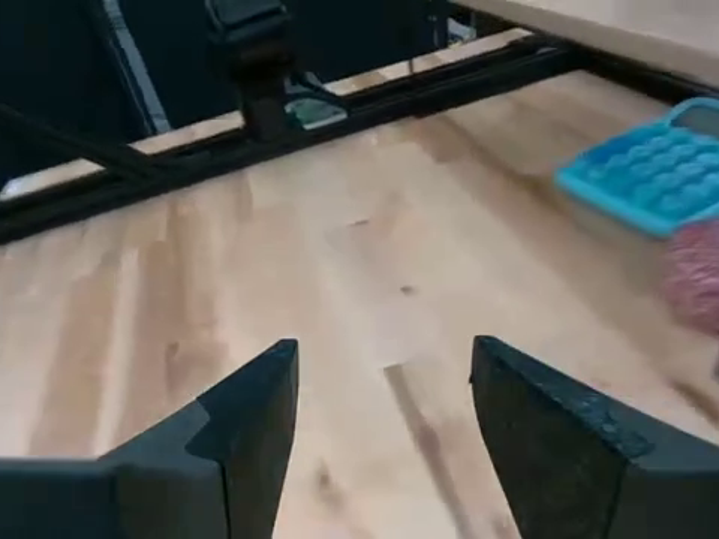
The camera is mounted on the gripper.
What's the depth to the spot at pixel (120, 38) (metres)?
1.166 m
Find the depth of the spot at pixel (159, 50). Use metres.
1.213 m
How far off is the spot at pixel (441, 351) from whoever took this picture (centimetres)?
29.6 cm
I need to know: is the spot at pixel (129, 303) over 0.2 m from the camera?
Yes
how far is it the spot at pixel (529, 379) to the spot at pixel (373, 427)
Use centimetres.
19.3 cm
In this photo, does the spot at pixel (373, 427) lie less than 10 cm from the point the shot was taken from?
No
